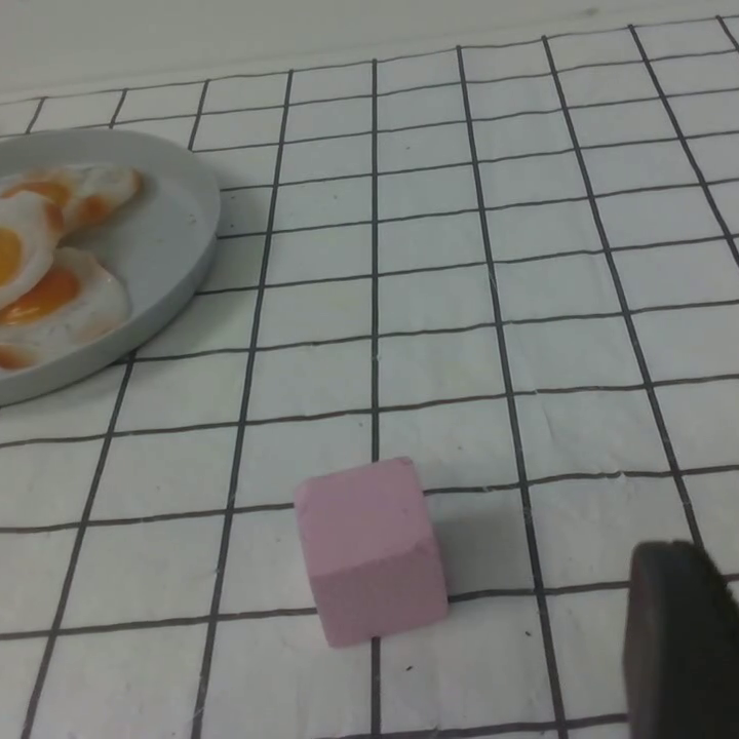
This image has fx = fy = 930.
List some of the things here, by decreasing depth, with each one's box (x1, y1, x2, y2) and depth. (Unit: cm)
- fried egg: [0, 164, 143, 233]; 43.3 cm
- pink cube: [295, 458, 449, 647]; 24.3 cm

